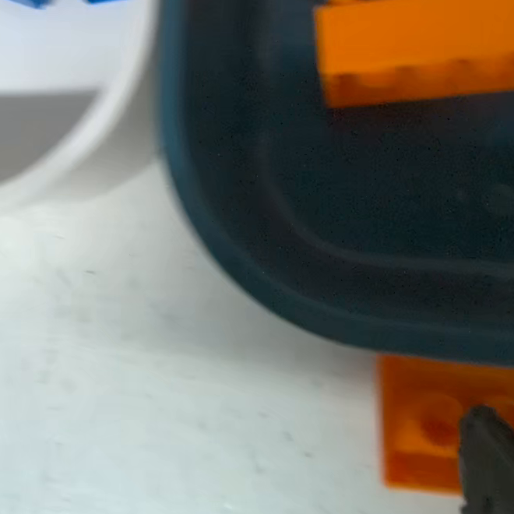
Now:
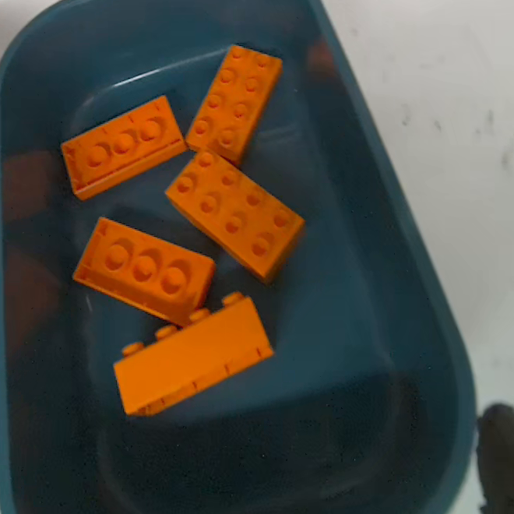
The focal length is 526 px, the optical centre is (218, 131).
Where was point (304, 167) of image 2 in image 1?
out of view
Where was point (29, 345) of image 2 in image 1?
out of view
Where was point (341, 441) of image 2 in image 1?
out of view
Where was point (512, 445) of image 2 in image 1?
on the gripper
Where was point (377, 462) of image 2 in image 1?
out of view
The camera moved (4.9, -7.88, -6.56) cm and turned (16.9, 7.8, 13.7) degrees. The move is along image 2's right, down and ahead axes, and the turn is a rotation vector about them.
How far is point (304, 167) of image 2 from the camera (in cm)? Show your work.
In image 1: out of view, so can't triangulate
Depth ≈ 27.6 cm
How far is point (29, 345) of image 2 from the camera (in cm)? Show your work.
In image 1: out of view, so can't triangulate
Depth ≈ 21.4 cm
